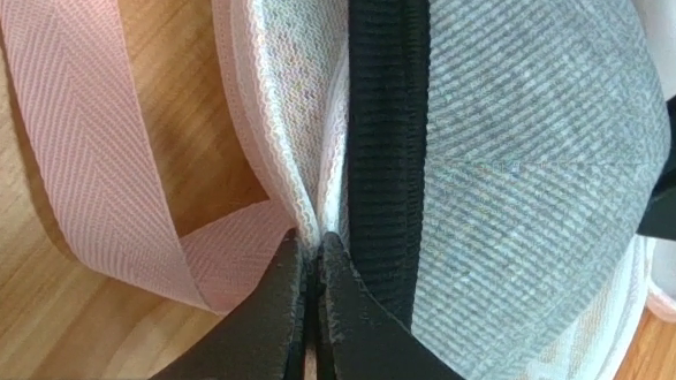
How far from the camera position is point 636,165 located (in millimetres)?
182

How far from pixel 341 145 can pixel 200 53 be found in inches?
1.42

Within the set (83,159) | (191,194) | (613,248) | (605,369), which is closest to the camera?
(83,159)

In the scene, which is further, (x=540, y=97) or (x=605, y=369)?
(x=605, y=369)

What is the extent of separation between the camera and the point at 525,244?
17.0 centimetres

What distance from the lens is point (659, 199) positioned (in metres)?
0.196

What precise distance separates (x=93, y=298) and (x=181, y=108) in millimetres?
41

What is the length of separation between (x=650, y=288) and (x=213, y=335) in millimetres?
246

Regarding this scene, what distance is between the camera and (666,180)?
7.78 inches

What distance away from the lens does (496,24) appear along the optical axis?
162 mm

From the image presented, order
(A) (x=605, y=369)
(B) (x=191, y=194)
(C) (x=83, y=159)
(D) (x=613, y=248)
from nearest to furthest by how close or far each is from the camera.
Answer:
(C) (x=83, y=159)
(B) (x=191, y=194)
(D) (x=613, y=248)
(A) (x=605, y=369)

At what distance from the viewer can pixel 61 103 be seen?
0.432 ft

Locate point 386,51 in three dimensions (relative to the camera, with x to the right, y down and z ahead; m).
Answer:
(0.010, -0.028, 0.150)

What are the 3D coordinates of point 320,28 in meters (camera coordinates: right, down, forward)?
(-0.004, -0.033, 0.151)

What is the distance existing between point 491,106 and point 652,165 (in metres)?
0.054

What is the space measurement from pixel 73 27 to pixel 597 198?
0.121m

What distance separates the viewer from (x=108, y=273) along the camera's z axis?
14.0 centimetres

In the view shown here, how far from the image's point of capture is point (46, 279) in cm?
13.6

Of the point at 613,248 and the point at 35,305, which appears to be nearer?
the point at 35,305

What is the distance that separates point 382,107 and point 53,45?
63mm

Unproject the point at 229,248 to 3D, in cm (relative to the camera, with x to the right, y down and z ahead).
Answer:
(-2.2, 1.1, 15.0)

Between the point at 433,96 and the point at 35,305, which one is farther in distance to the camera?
the point at 433,96

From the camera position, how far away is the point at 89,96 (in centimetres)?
13.3
